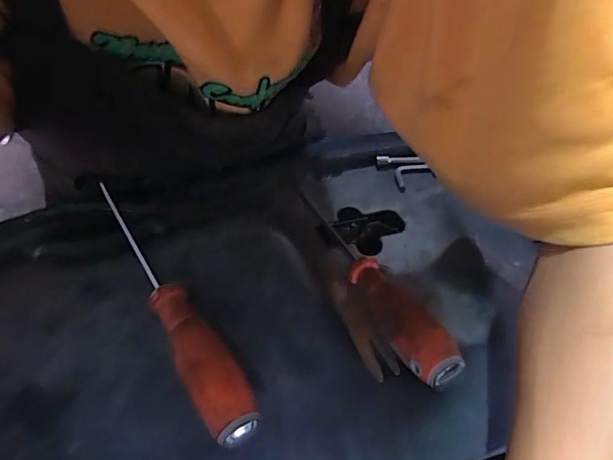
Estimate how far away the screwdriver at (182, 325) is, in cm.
30.9
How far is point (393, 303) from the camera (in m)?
0.34
